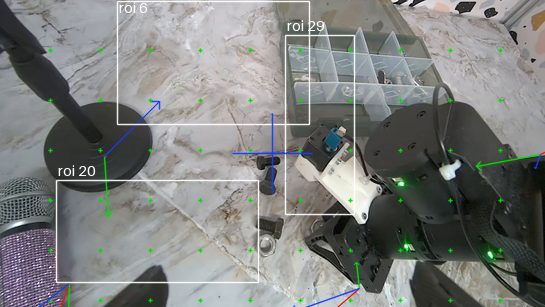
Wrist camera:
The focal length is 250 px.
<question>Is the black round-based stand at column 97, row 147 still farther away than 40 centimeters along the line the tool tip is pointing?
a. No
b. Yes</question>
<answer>a. No</answer>
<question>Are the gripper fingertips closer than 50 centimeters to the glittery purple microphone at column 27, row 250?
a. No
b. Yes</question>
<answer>b. Yes</answer>
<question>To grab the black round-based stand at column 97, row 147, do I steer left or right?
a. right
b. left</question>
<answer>b. left</answer>
